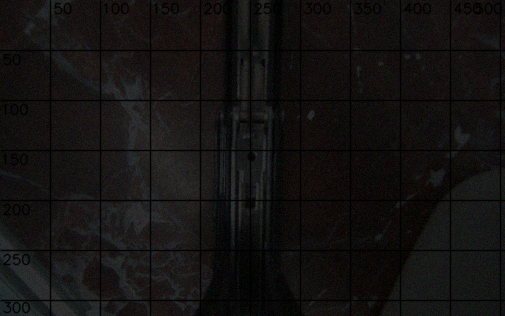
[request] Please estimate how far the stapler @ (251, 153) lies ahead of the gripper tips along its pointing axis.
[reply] Approx. 0.005 m
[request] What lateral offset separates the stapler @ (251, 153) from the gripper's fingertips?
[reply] Right by 0.004 m
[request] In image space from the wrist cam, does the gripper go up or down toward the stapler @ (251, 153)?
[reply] Up
